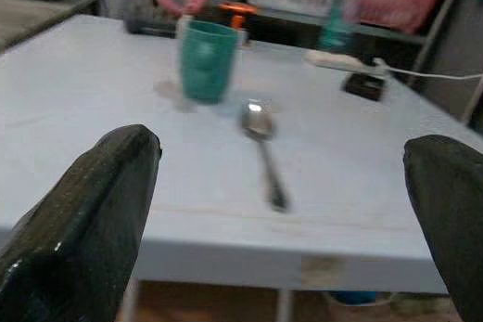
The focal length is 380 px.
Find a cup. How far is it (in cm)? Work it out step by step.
Location: (209, 44)
Edges: (179, 55), (232, 68)
Span in the image = √((232 - 179)² + (68 - 55)²) = 55 px
Actual span ≈ 6.8 cm
Depth = focal length × actual span / span in the image = 380 × 6.8 / 55 = 47.0 cm
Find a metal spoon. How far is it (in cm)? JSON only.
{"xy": [257, 123], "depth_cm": 43.3}
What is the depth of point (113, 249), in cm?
7.2
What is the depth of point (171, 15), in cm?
87.8
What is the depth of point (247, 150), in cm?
40.3
